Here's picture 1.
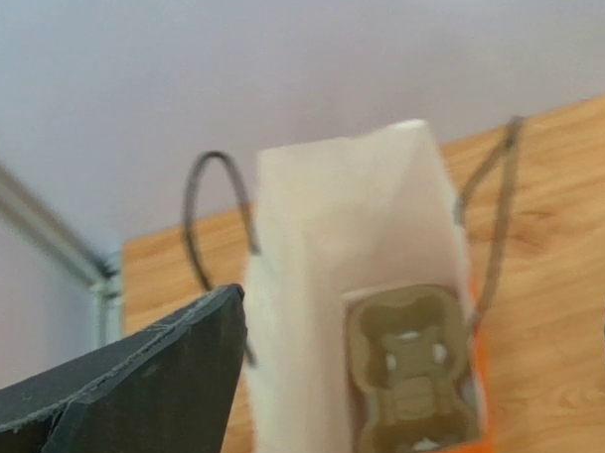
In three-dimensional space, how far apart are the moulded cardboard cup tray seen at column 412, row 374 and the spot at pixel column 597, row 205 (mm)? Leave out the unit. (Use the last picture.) 276
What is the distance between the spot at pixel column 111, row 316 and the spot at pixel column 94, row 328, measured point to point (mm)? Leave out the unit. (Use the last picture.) 29
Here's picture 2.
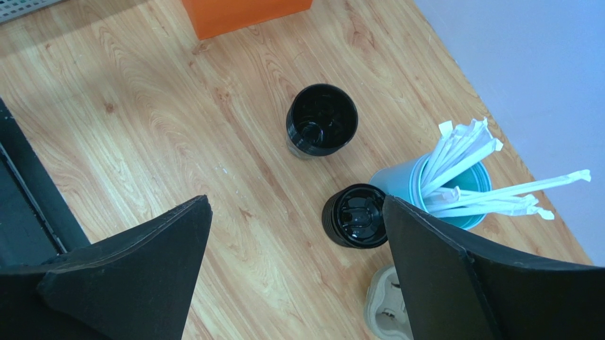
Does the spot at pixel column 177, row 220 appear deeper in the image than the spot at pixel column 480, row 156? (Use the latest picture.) No
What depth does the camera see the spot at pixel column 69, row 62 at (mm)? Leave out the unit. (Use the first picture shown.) 597
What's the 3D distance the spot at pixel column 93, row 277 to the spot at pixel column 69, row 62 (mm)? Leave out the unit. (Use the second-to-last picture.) 280
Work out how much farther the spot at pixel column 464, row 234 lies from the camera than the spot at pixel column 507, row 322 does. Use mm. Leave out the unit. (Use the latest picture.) 30
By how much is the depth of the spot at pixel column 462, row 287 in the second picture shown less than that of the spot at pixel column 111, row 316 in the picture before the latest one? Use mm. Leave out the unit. 679
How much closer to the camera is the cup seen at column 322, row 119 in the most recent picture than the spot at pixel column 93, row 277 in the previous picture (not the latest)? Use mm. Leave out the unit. 327
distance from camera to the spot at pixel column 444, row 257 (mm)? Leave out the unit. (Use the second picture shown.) 90
